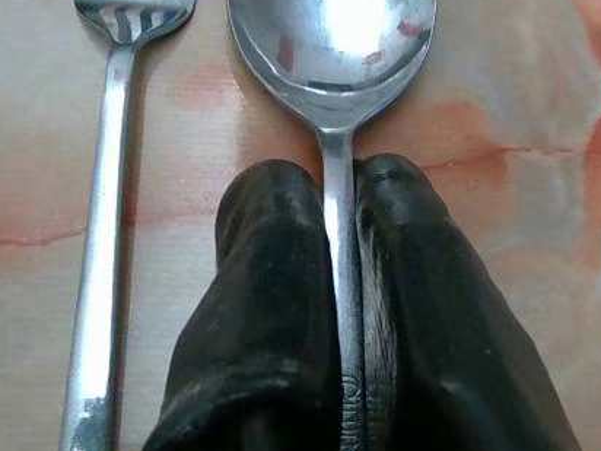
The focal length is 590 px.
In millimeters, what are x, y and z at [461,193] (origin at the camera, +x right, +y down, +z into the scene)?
(30, -6, 111)

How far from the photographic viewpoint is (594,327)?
103mm

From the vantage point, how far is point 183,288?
95mm

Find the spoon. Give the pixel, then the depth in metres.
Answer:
(336, 15), 0.119 metres

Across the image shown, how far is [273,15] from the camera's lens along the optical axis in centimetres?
12.0

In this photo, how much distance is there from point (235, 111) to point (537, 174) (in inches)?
2.35

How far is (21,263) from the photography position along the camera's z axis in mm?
94

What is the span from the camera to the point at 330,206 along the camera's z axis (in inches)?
4.37

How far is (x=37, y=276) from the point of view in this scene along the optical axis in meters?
0.093

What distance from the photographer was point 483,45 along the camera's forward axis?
126 millimetres

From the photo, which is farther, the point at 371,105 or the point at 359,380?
the point at 371,105

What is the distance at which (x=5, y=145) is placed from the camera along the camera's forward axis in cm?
10.3

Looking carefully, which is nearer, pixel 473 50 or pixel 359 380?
pixel 359 380

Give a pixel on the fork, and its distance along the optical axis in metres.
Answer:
(104, 245), 0.095 metres

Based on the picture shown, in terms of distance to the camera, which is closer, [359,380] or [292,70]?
[359,380]

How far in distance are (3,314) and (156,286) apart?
0.023 m

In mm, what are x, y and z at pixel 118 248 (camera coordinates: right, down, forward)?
(-29, 4, 96)

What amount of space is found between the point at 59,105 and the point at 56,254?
2.9 cm

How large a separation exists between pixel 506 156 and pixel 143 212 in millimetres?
70
